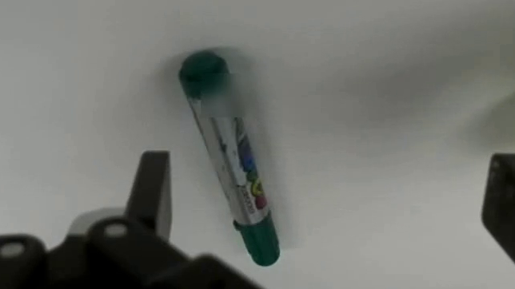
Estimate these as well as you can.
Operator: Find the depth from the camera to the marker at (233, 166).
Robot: 24.9 cm
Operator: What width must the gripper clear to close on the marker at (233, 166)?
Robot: 1.9 cm
